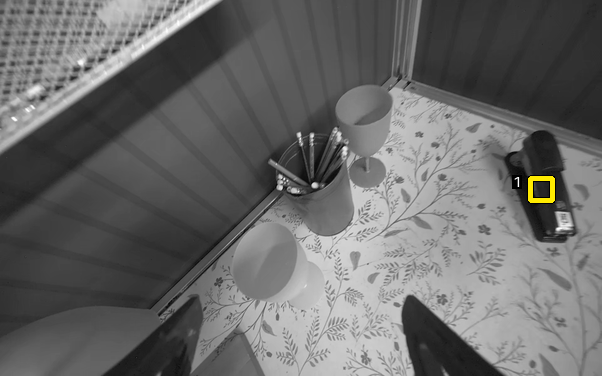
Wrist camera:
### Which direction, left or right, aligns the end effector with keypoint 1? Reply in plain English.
That's right.

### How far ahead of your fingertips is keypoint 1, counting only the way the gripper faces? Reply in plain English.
About 21 centimetres along the axis.

